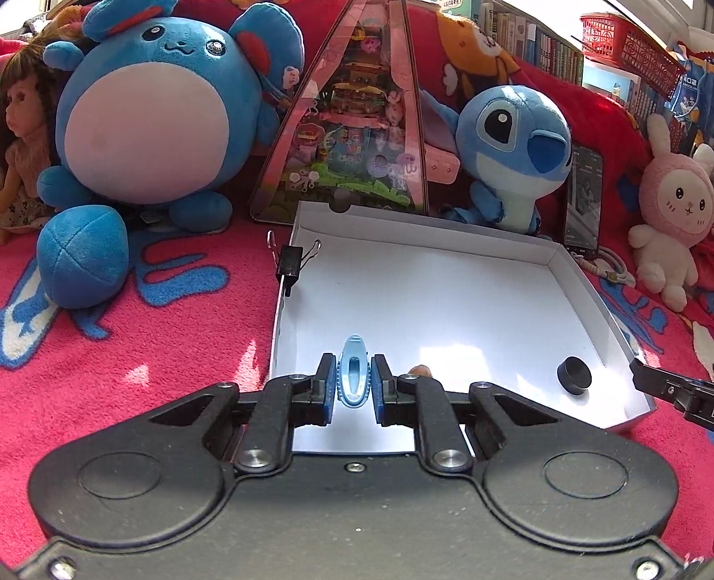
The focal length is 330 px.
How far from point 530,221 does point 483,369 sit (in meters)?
0.202

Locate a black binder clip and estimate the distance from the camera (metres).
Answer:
(292,261), 0.220 metres

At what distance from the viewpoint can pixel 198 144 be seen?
229 millimetres

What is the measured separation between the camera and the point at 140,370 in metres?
0.168

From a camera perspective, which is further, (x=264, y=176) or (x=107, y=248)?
(x=264, y=176)

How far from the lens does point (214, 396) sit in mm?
86

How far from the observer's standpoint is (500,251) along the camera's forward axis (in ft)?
1.093

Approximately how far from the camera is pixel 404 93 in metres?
0.243

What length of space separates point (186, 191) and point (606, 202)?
22.41 inches

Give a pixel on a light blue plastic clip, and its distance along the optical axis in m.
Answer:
(354, 379), 0.145 m

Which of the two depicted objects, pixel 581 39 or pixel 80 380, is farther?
pixel 581 39

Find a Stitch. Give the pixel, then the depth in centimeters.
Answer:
[513, 147], 27.1 centimeters

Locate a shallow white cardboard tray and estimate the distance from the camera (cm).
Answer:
(576, 277), 30.4 cm

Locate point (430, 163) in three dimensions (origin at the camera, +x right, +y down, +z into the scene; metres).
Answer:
(0.077, -0.119, 0.318)

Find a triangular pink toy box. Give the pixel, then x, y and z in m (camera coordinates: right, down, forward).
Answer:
(357, 134), at (0.002, -0.133, 0.281)

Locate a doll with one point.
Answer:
[18,147]

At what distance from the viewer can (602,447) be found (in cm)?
5.2

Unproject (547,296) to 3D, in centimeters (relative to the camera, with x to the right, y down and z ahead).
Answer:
(20.1, 1.6, 30.6)

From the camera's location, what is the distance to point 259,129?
10.80 inches

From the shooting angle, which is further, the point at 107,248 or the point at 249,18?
the point at 249,18

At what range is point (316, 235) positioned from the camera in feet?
0.997

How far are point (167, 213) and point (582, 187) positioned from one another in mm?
521

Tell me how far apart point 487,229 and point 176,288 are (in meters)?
0.290
